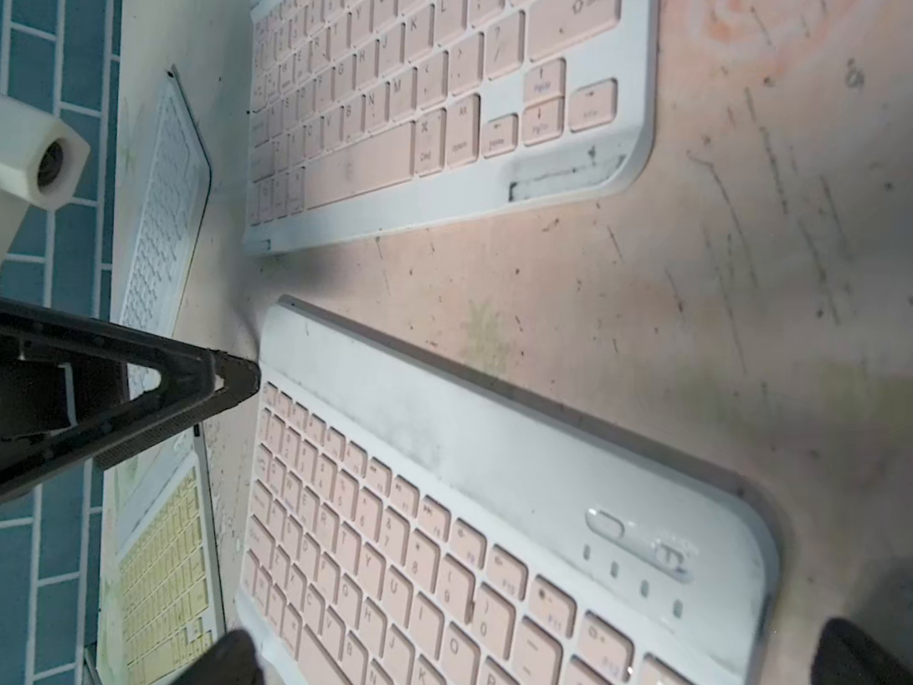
How do I reposition the tool tip sideways and up or down so it's aimed at the white keyboard at pixel 457,29 in centimeters? No need to be exact. Format: JSON Use signs: + is left and up.
Answer: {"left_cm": 2, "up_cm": 9}
Determine the axial distance between the fingertips and the white keyboard at pixel 457,29. (Unit: centimeters) No need to be exact. Format: JSON
Answer: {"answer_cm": 13}
